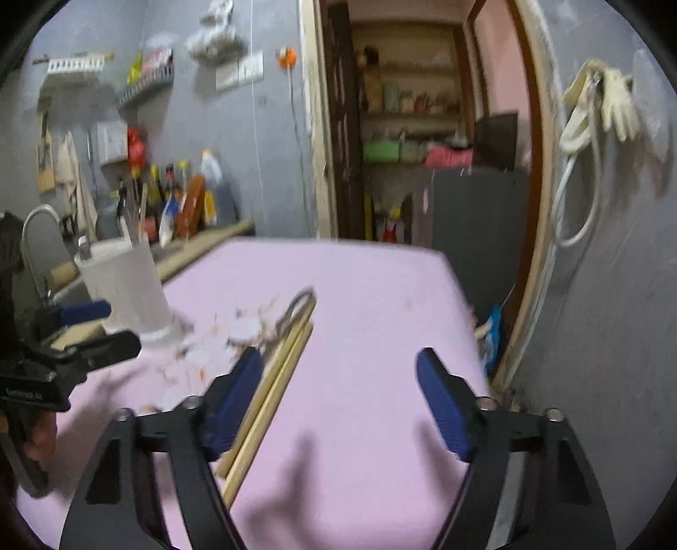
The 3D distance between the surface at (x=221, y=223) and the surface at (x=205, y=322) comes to 19.8 inches.
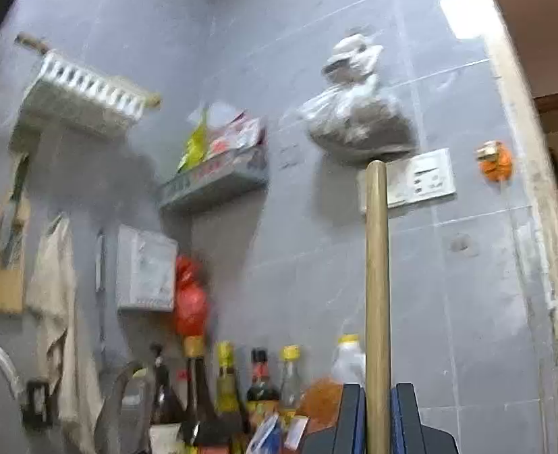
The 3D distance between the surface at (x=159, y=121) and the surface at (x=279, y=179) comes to 14.7 inches.
